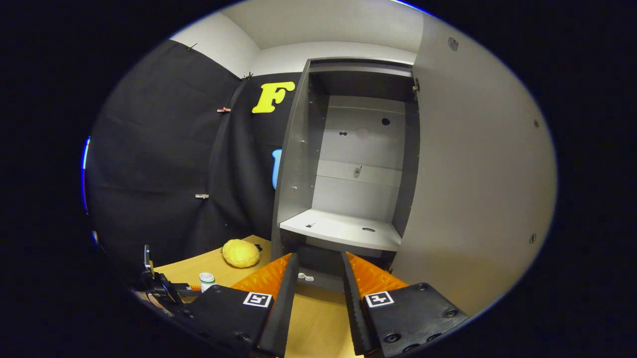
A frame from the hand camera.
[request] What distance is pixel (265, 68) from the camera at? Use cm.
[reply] roughly 87.4 cm
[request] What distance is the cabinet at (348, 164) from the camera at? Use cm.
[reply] roughly 61.8 cm
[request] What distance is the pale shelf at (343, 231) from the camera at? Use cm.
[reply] roughly 43.7 cm
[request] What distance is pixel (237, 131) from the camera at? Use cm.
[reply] roughly 81.6 cm
